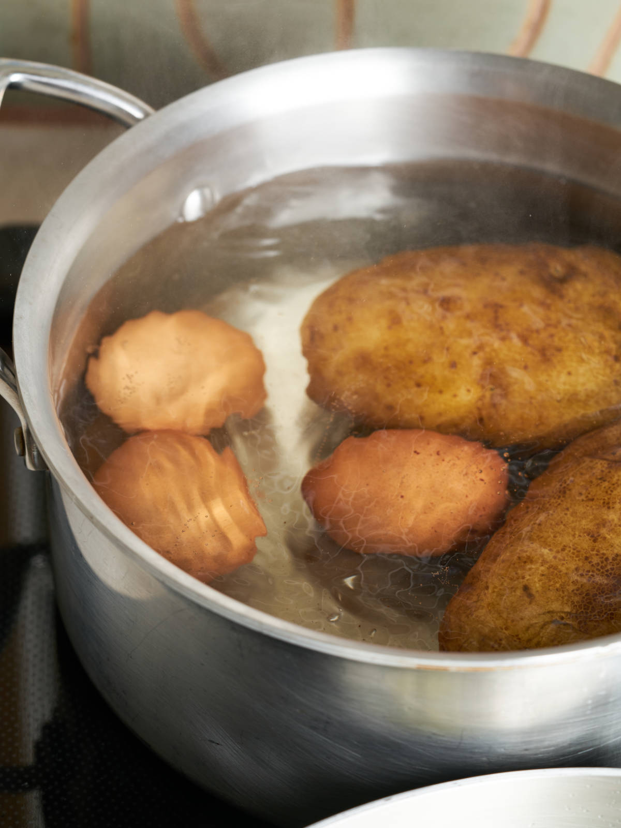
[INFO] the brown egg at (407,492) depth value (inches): 13
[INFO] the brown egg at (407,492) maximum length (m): 0.06
